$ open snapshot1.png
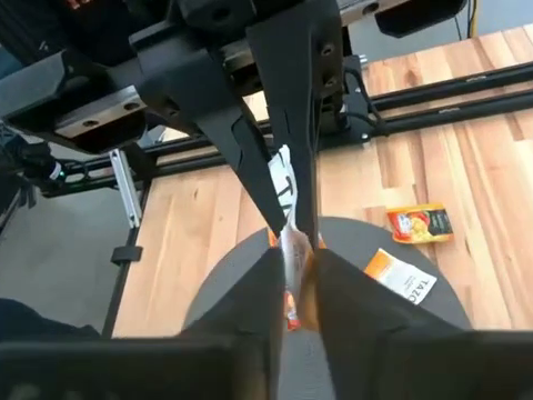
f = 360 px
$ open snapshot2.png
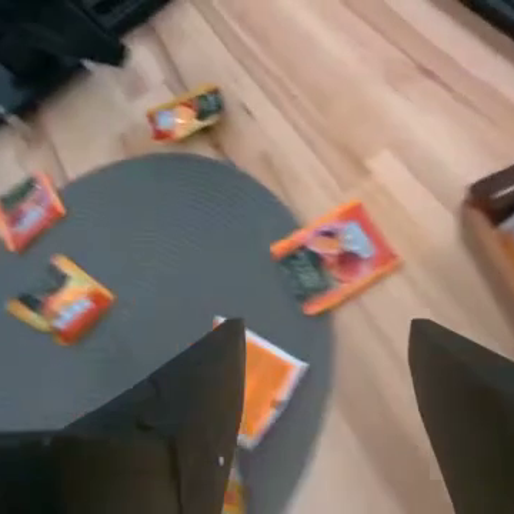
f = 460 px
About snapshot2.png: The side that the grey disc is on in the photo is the left.
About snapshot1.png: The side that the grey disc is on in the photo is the right.
